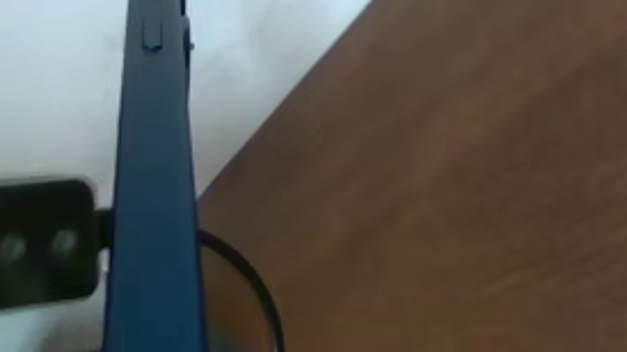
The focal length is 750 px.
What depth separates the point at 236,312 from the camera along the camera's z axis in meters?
0.732

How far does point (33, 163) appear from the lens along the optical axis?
0.702m

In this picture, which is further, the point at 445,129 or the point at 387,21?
the point at 387,21

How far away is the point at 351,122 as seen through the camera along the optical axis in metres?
0.584

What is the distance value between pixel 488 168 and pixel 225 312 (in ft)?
1.250

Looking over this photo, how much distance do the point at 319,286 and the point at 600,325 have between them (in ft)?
0.836

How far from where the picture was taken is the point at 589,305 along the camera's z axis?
1.321ft

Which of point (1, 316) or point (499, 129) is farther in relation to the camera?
point (499, 129)

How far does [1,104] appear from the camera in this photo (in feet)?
1.958

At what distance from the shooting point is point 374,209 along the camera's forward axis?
55.7 cm

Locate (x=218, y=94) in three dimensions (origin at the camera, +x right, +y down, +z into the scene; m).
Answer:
(-0.084, -0.072, 0.650)

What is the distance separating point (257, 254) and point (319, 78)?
0.607 ft

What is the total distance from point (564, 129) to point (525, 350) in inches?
4.77

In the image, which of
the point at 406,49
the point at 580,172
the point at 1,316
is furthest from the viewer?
the point at 406,49

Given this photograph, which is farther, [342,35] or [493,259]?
[342,35]

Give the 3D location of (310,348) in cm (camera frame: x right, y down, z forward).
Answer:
(-0.6, 13.9, 62.1)

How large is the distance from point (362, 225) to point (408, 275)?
0.200 feet

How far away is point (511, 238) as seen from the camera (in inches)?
17.53

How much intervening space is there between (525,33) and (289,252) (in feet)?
0.961

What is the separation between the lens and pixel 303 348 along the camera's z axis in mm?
628

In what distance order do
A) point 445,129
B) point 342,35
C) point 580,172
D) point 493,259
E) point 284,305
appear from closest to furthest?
point 580,172
point 493,259
point 445,129
point 342,35
point 284,305

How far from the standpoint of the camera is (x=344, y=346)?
0.580 meters

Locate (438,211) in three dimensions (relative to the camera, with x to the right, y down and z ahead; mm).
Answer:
(76, 22, 497)
